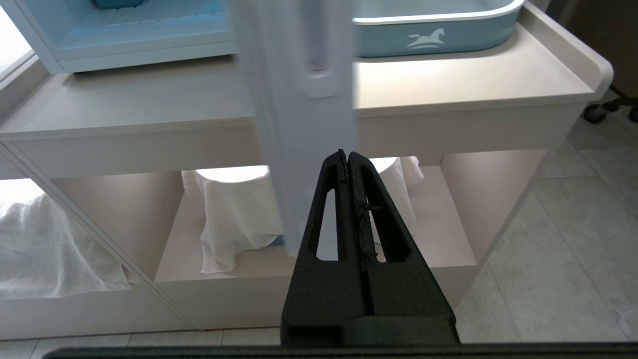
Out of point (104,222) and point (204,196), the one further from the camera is point (204,196).
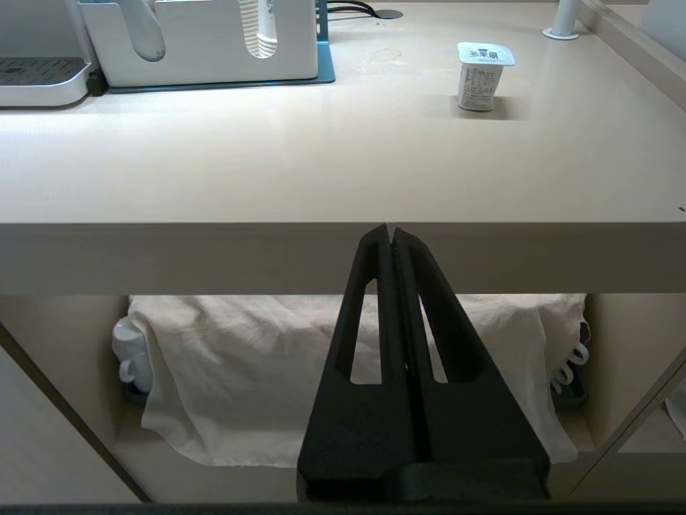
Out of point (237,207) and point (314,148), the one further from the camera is point (314,148).
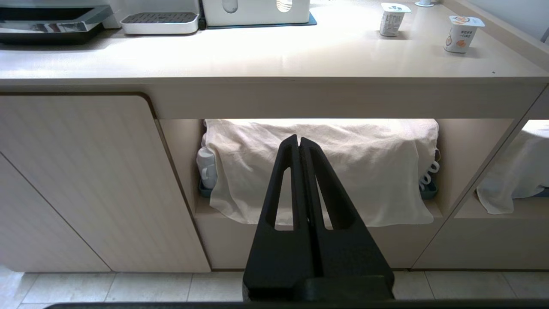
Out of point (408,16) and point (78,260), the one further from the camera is point (78,260).
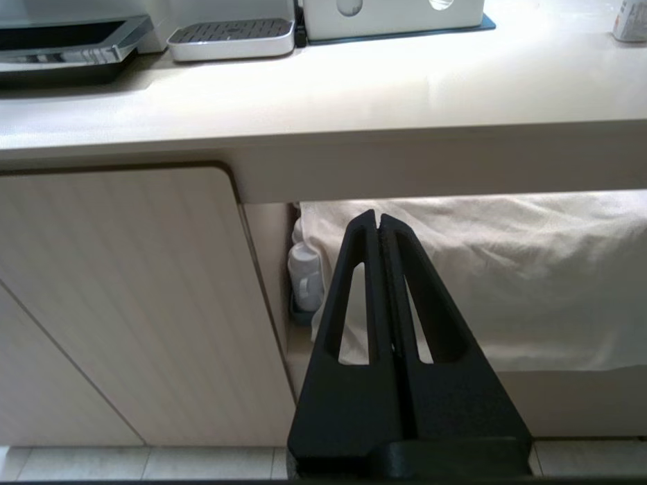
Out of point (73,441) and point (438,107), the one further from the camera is point (73,441).
